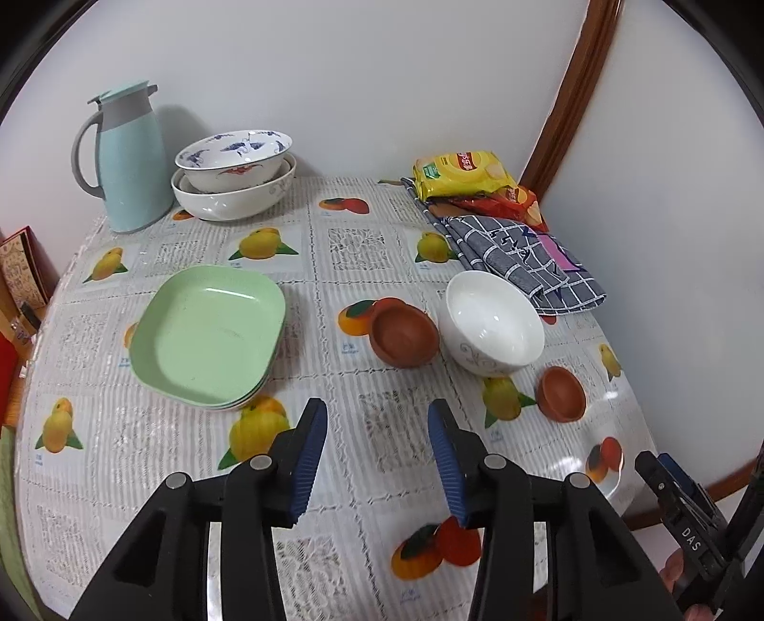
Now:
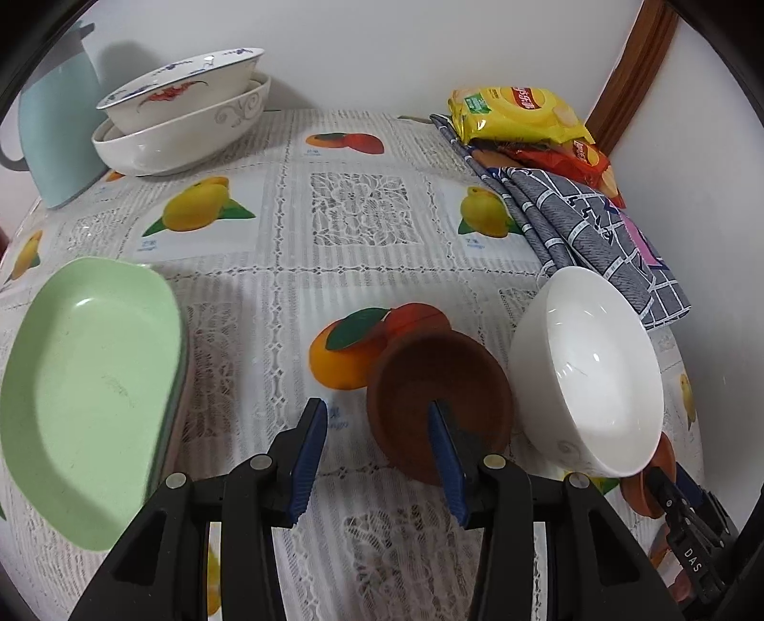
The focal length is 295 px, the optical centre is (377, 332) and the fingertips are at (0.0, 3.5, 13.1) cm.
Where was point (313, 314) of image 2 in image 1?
[338, 302]
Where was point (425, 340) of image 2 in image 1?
[392, 308]
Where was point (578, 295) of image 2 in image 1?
[475, 286]
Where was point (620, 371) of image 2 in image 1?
[513, 327]
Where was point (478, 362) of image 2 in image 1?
[421, 321]
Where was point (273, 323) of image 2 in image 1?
[317, 306]
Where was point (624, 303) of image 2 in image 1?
[514, 289]
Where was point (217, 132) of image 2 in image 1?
[268, 199]
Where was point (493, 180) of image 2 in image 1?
[441, 225]
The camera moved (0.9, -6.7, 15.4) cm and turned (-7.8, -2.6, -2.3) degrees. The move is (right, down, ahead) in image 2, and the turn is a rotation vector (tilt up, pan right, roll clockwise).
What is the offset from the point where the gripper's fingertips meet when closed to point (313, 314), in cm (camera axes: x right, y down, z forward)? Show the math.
Match in image 1: (338, 302)
Lens distortion: small
Corrected for the turn = (338, 302) rotated by (7.8, 2.6, 2.3) degrees = (353, 260)
Shift in y = 260 - 314 = -54 px
Pixels from centre = 260 - 332 = -72 px
Depth = (focal length * move down - pixels from centre * move ahead) / shift = (295 * (-6.7) - (-72) * 15.4) / (-54) = (-1976.5 - (-1108.8)) / (-54) = -867.7 / (-54) = 16.1 cm
Right of the camera = (x - centre x) * depth / focal length = (313 - 377) * 16.1 / 295 = -3.5 cm
Down from the camera = (y - centre y) * depth / focal length = (314 - 332) * 16.1 / 295 = -1.0 cm
From the fingertips = (right, down, depth) - fingertips = (-3.5, -1.0, 16.1) - (0.0, 3.5, 13.1) = (-3.5, -4.5, 3.0) cm
Between the fingers? no
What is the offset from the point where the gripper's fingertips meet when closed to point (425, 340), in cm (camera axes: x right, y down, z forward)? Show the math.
Match in image 1: (392, 308)
Lens distortion: small
Corrected for the turn = (392, 308) rotated by (7.8, 2.6, 2.3) degrees = (408, 268)
Shift in y = 268 - 340 = -72 px
Pixels from centre = 268 - 332 = -64 px
Depth = (focal length * move down - pixels from centre * move ahead) / shift = (295 * (-6.7) - (-64) * 15.4) / (-72) = (-1976.5 - (-985.6)) / (-72) = -990.9 / (-72) = 13.8 cm
Right of the camera = (x - centre x) * depth / focal length = (425 - 377) * 13.8 / 295 = 2.2 cm
Down from the camera = (y - centre y) * depth / focal length = (340 - 332) * 13.8 / 295 = 0.4 cm
From the fingertips = (right, down, depth) - fingertips = (2.2, 0.4, 13.8) - (0.0, 3.5, 13.1) = (2.2, -3.1, 0.7) cm
Between the fingers? no
